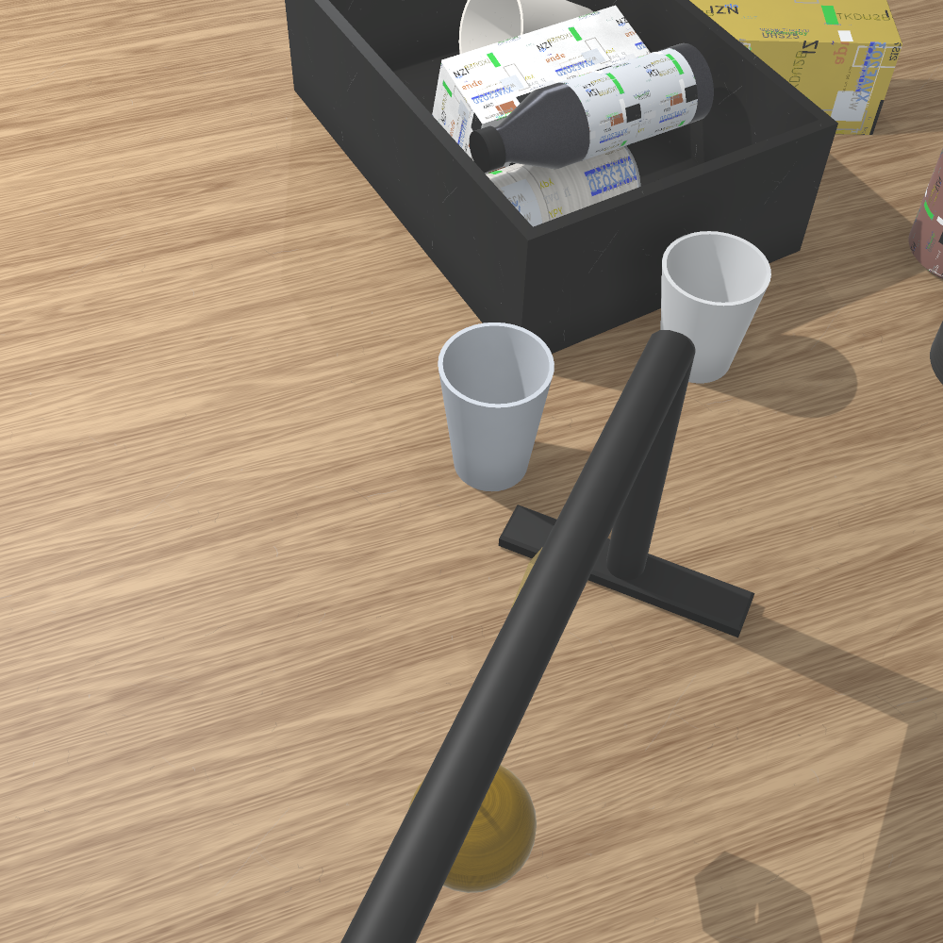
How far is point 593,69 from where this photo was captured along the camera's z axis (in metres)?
0.975

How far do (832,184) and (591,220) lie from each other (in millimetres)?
313

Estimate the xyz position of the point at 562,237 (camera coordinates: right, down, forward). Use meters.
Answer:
(0.060, -0.154, 0.820)

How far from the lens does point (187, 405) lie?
2.853 feet

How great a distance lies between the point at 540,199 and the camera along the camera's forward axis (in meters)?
0.922

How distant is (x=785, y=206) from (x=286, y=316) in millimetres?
381

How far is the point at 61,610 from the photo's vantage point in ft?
2.510

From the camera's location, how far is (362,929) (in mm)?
436

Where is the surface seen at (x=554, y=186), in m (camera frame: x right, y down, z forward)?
(0.062, -0.212, 0.926)

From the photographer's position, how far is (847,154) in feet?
3.477

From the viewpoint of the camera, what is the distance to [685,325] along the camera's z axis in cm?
84.6

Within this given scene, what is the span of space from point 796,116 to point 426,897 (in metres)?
0.669

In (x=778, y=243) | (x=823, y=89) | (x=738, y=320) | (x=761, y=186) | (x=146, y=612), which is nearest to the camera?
(x=146, y=612)

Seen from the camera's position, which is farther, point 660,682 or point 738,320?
point 738,320

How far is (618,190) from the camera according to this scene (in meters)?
0.947

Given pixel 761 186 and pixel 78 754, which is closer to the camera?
pixel 78 754

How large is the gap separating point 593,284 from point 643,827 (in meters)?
0.377

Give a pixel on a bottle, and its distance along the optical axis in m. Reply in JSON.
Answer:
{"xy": [600, 111], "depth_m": 0.894}
